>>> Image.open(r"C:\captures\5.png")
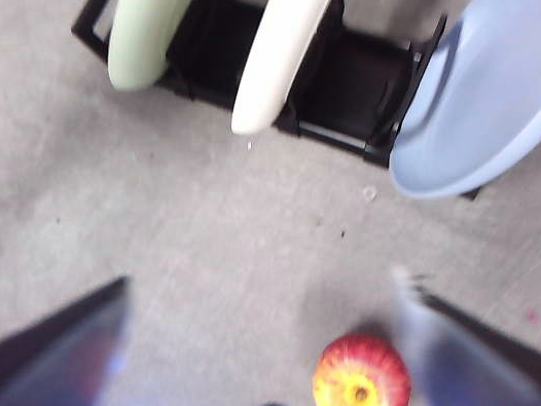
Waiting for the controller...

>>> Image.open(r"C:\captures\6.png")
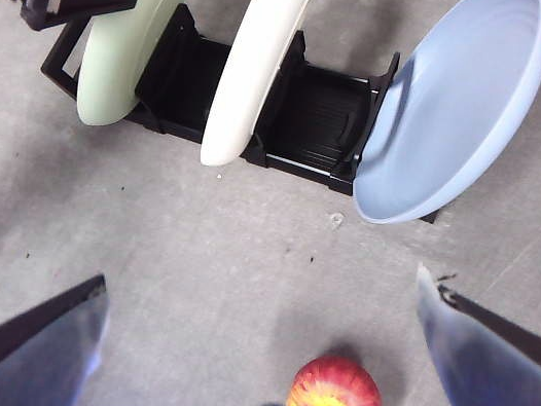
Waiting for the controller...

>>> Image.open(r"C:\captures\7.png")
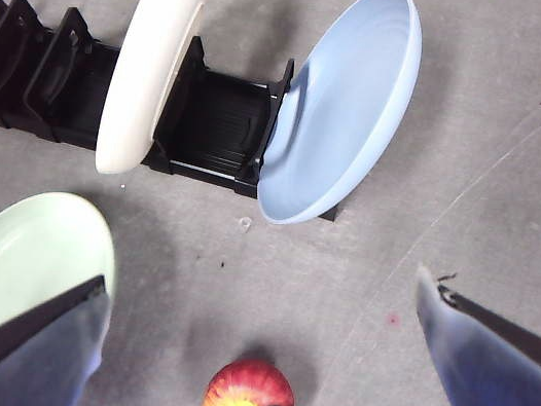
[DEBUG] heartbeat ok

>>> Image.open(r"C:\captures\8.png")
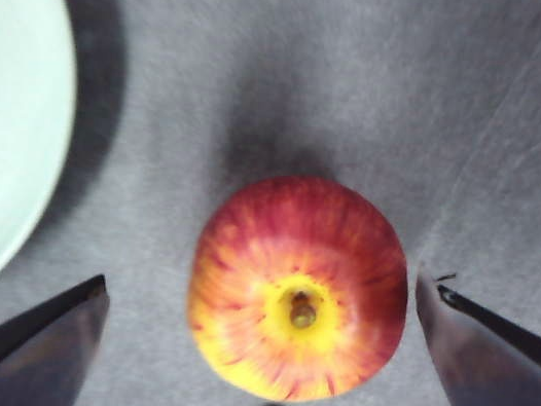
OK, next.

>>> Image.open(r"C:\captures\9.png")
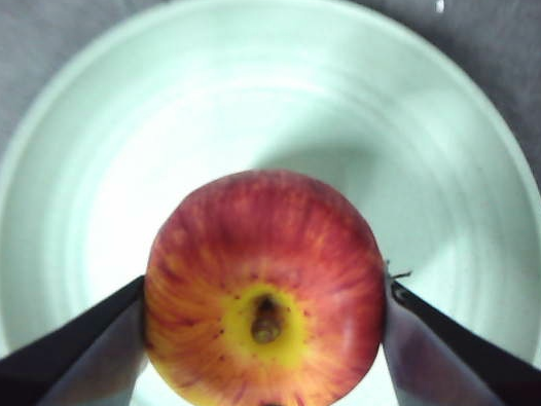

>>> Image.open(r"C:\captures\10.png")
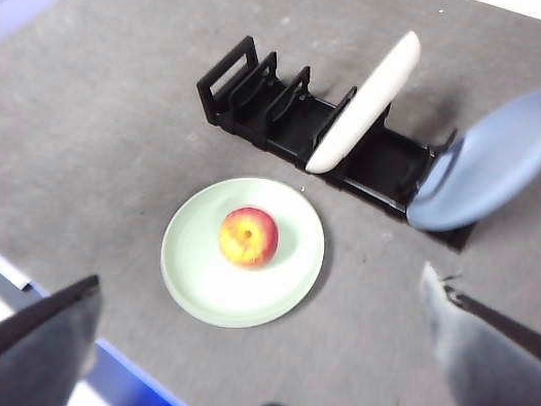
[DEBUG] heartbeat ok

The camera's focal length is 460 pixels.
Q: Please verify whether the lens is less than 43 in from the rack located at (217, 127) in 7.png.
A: yep
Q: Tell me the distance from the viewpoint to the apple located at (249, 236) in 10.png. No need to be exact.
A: 21 in
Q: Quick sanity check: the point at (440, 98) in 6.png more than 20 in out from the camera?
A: nope
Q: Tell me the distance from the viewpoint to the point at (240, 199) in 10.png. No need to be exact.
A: 24 in
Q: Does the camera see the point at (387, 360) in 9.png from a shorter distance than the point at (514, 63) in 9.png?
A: yep
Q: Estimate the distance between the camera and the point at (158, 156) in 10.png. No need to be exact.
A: 26 in
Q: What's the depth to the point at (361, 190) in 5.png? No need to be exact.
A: 17 in
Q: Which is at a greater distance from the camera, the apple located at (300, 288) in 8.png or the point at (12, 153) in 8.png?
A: the point at (12, 153) in 8.png
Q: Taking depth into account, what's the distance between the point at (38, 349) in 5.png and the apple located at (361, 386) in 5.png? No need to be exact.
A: 2 in
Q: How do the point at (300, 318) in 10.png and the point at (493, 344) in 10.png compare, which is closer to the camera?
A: the point at (493, 344) in 10.png
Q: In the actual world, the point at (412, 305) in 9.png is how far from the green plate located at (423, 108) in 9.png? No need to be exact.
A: 3 in
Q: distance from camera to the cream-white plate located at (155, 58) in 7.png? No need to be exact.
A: 12 in
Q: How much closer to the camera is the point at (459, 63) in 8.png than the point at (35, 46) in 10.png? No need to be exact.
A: 25 in
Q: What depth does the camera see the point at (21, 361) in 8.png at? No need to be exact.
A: 4 in
